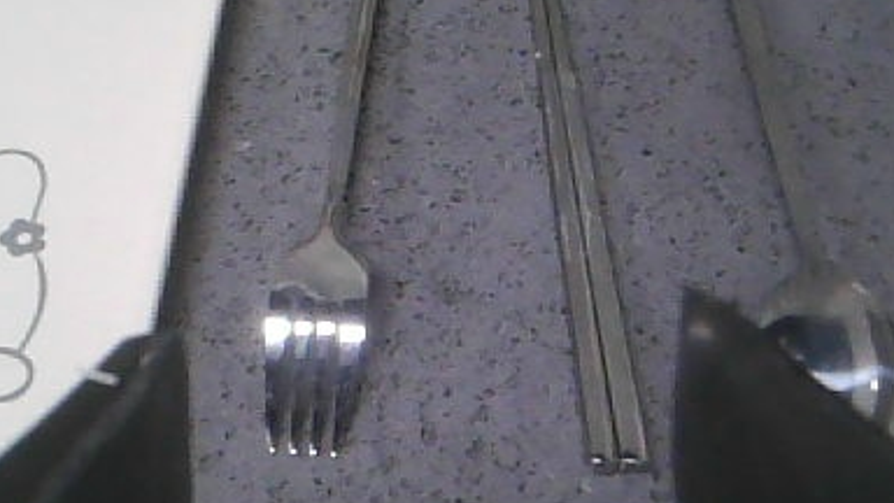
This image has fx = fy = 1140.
[INFO] closer object to fingertips the fork @ (317, 322) vs the spoon @ (834, 327): The fork
